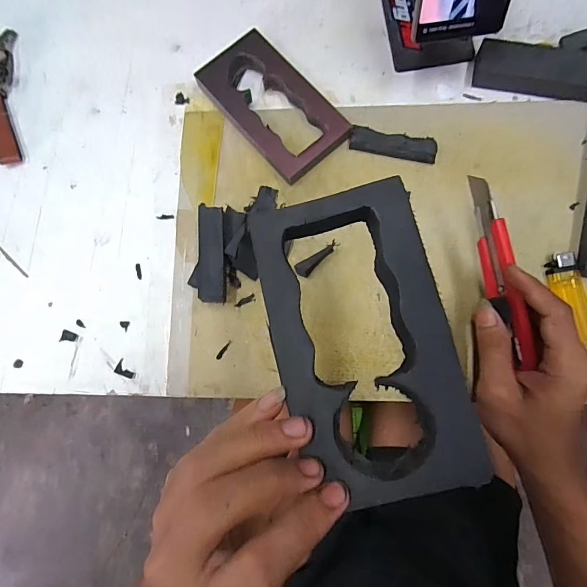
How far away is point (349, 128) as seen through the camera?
14.06 inches

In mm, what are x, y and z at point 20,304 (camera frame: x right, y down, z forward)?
(-265, 10, 372)

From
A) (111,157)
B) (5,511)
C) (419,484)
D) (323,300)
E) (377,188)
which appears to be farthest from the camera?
(5,511)

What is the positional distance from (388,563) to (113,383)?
30.6cm

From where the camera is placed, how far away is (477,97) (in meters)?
0.377

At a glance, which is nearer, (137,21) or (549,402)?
(549,402)

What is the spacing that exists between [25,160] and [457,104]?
17.27 inches

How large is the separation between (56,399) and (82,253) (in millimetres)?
853

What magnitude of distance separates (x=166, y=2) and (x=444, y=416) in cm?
48.7

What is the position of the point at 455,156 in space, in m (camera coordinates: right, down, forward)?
(0.155, -0.130, 0.364)

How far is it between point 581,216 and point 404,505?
0.322 meters

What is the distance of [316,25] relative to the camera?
0.400m

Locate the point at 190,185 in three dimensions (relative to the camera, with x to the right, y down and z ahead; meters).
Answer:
(-0.101, -0.106, 0.376)

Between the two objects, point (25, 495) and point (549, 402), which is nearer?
point (549, 402)

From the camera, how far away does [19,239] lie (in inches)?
15.04

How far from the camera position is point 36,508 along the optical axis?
3.362ft

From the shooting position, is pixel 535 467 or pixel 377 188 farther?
pixel 535 467

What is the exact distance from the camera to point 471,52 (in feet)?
1.249

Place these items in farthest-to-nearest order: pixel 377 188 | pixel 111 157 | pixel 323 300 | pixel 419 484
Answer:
pixel 111 157, pixel 323 300, pixel 377 188, pixel 419 484

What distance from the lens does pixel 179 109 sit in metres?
0.394

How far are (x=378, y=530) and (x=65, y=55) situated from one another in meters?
0.585

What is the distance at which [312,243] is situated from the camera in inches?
14.09

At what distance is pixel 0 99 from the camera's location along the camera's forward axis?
1.313 feet
